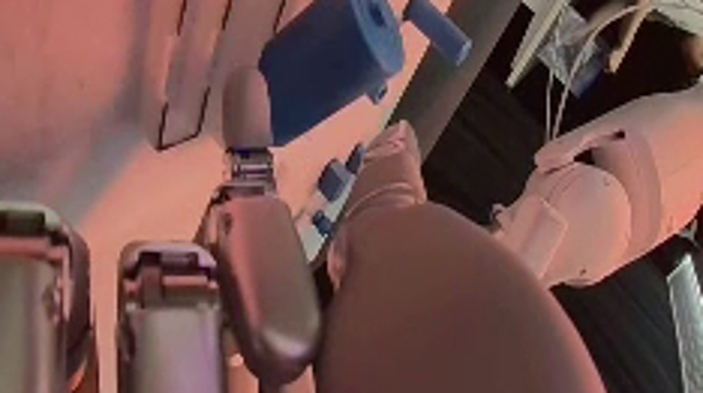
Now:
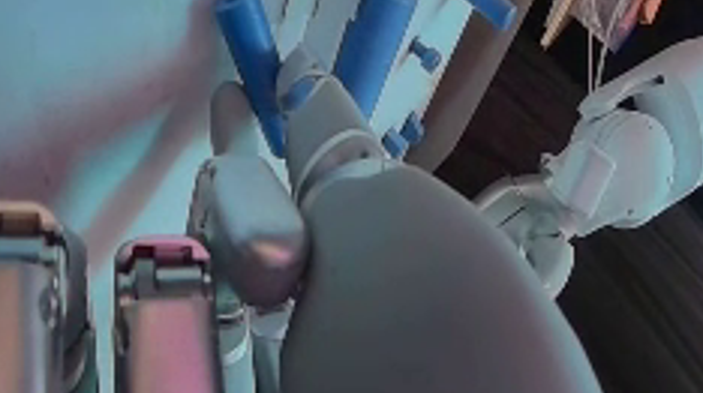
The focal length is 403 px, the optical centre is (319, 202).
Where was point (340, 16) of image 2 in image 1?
[256, 31]
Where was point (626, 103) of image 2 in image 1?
[584, 156]
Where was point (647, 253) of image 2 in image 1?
[602, 300]
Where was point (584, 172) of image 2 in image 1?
[534, 230]
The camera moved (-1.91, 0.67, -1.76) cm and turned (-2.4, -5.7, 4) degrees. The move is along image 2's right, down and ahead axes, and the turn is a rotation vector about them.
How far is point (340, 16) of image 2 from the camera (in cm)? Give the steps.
Same point in image 1: (256, 31)
Lens distortion: too large to triangulate
Depth ≈ 14.5 cm
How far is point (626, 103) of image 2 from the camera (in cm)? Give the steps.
Same point in image 1: (584, 156)
Lens distortion: too large to triangulate
Depth ≈ 32.2 cm
